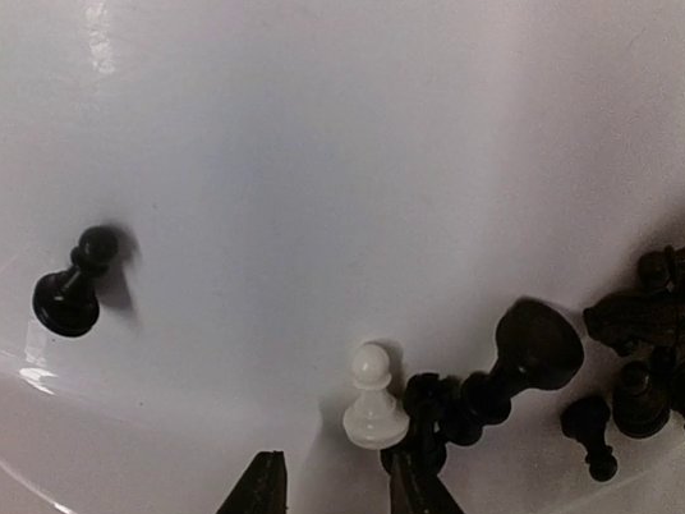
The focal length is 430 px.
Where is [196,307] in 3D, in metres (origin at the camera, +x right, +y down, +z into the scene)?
(-0.031, 0.011, 0.089)

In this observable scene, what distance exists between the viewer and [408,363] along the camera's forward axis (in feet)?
0.321

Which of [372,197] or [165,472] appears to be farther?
[165,472]

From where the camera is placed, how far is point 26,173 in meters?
0.071

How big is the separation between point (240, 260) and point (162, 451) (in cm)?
6.9

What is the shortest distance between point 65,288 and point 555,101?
0.325 ft

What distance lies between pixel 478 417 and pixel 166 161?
8.5 cm

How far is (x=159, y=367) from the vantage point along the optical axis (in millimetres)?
102

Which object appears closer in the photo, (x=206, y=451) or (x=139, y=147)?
(x=139, y=147)

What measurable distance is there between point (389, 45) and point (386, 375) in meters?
0.070

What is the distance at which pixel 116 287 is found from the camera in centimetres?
8.7

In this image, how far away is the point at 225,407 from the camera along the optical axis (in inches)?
4.29

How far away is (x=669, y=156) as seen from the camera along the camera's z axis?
67 mm

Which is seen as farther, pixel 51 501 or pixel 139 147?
pixel 51 501

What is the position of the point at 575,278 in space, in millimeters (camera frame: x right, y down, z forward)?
(50, 5, 83)

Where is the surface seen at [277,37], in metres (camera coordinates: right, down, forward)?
(-0.010, -0.033, 0.059)

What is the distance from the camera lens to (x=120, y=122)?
6.6cm

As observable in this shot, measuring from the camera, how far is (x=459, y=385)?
0.100 m

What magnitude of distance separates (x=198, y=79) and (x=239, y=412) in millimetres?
85

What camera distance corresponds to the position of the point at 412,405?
100mm
